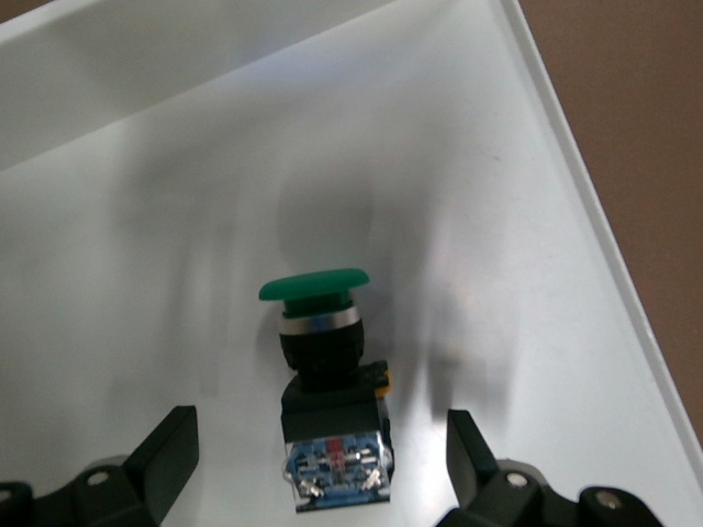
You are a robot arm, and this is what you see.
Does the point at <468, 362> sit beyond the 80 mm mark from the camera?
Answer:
Yes.
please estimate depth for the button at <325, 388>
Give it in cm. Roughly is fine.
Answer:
It's 14 cm away.
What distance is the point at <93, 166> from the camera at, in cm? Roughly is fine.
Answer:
Maybe 18 cm.
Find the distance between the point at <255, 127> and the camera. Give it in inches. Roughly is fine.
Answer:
The point at <255, 127> sits about 7 in away.
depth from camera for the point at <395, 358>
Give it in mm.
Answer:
That's 170 mm.
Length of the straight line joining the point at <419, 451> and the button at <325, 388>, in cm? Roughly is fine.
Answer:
It comes to 6 cm.
